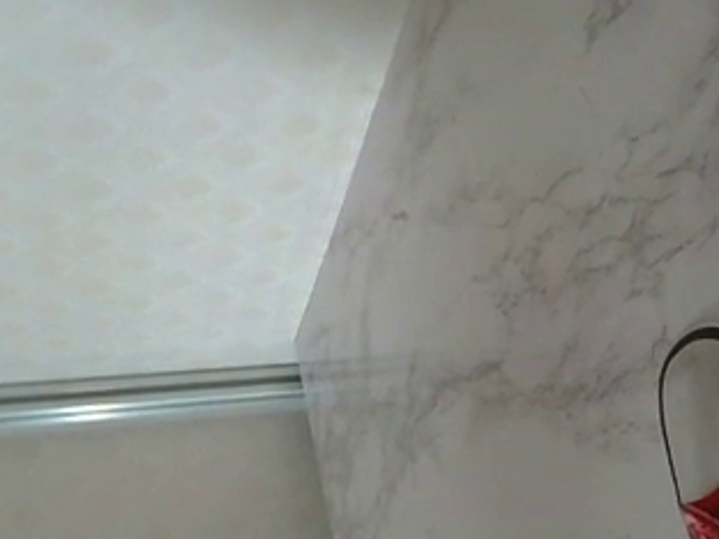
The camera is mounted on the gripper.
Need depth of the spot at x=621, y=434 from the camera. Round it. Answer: 37 centimetres
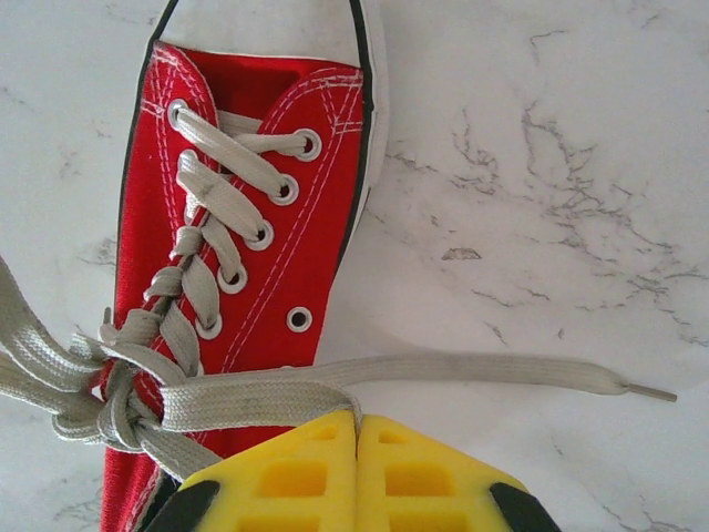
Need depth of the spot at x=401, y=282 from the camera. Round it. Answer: 17 centimetres
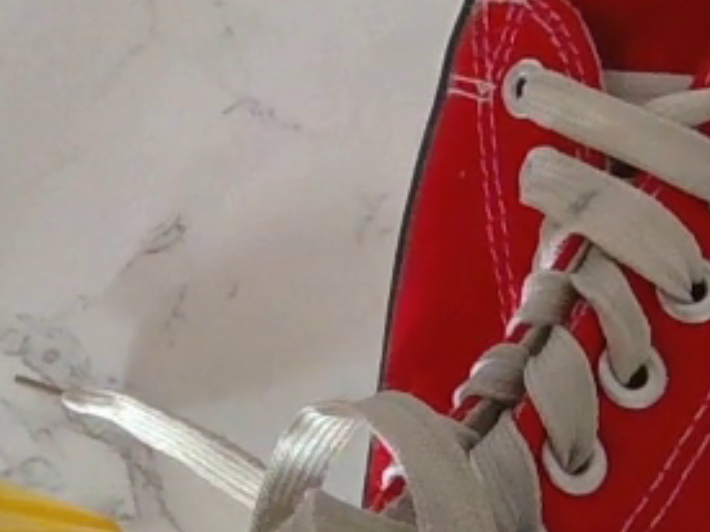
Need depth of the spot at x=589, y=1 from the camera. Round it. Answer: 17 centimetres
